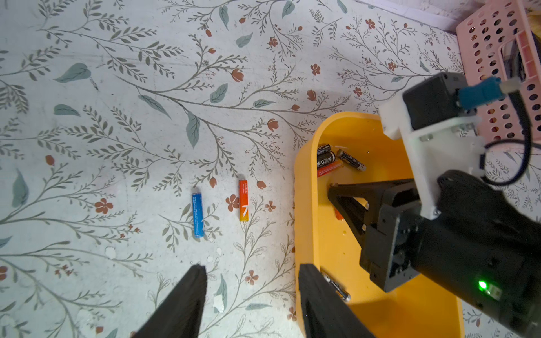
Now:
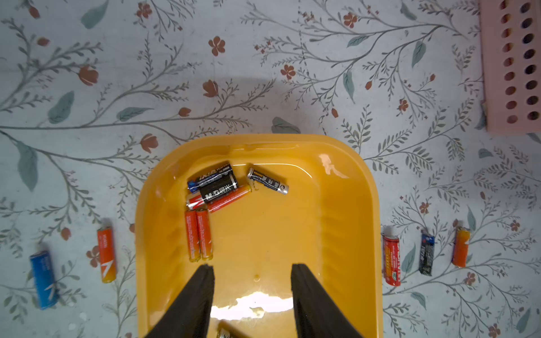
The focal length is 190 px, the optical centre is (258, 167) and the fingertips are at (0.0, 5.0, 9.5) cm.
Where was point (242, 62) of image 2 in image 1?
[330, 82]
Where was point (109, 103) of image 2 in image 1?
[249, 94]
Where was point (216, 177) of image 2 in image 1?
[321, 151]
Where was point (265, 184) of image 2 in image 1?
[350, 162]
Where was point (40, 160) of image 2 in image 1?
[201, 126]
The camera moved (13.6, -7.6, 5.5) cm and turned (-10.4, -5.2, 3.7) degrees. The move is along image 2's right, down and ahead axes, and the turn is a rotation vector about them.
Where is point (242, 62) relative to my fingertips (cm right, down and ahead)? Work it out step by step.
Same point in image 1: (330, 82)
Lens distortion: small
Without the rotation = (330, 82) rotated by (10.4, 5.2, -3.7) degrees = (352, 26)
Parallax in x = 352 - 242 = 110 px
Pixels from centre = 352 - 258 = 94 px
Depth = (focal length · move right - pixels from centre · move ahead) / parallax = (190 · 13.6 - 94 · 5.5) / 110 = (2584 - 517) / 110 = 2067 / 110 = 18.8 cm
Right of the camera ≈ -1.6 cm
Down from the camera ≈ -9.8 cm
Offset = (right, down, depth) - fingertips = (-1.6, -9.8, 18.8) - (0.0, 5.0, 9.5) = (-1.6, -14.8, 9.3) cm
Between the fingers? no
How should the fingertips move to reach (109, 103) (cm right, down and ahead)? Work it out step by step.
Same point in image 1: (249, 94)
Lens distortion: small
Without the rotation = (249, 94) rotated by (10.4, 5.2, -3.7) degrees = (260, 51)
Parallax in x = 260 - 109 = 151 px
Pixels from centre = 260 - 258 = 2 px
Depth = (focal length · move right - pixels from centre · move ahead) / parallax = (190 · 13.6 - 2 · 5.5) / 151 = (2584 - 11) / 151 = 2573 / 151 = 17.0 cm
Right of the camera ≈ -13.3 cm
Down from the camera ≈ -5.4 cm
Offset = (right, down, depth) - fingertips = (-13.3, -5.4, 17.0) - (0.0, 5.0, 9.5) = (-13.3, -10.4, 7.5) cm
Between the fingers? no
